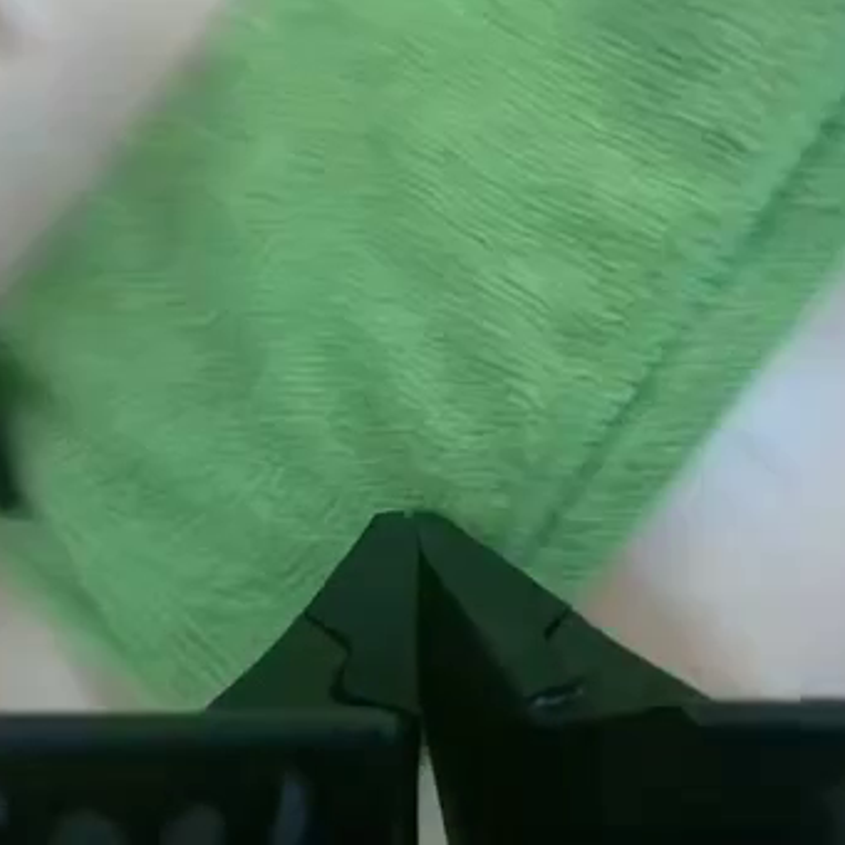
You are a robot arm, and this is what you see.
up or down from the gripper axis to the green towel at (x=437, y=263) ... up
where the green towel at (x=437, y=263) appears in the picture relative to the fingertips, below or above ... above
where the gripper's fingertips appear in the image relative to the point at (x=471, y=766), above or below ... above
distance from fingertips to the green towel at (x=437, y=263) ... 0.041m
